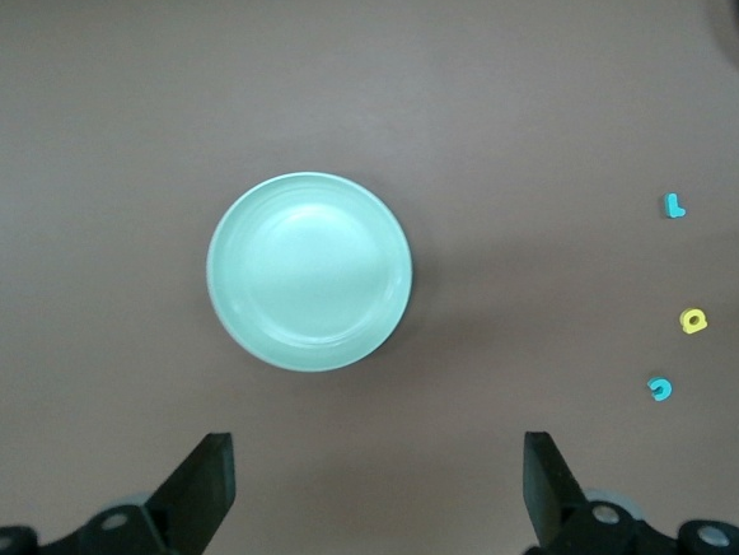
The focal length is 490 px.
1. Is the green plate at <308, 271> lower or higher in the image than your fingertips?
In the image, the green plate at <308, 271> appears higher than the fingertips.
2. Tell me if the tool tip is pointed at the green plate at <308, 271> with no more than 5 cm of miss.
no
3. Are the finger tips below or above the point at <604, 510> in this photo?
In the photo, the finger tips are above the point at <604, 510>.
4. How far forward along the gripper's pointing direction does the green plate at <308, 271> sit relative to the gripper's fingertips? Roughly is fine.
Looks like 33 cm.
